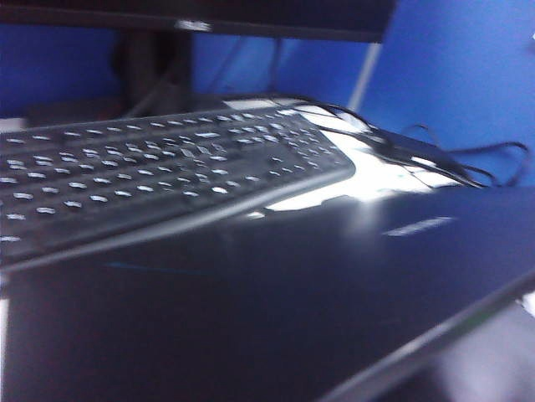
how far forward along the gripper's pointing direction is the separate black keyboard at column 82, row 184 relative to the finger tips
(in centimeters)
Estimated 21.6 centimeters.
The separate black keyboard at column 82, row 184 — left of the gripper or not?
yes
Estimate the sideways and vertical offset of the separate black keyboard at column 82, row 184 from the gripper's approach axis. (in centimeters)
It's 15.1 centimeters to the left and 6.1 centimeters down.
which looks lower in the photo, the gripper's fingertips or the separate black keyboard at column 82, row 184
The gripper's fingertips are lower in the photo.
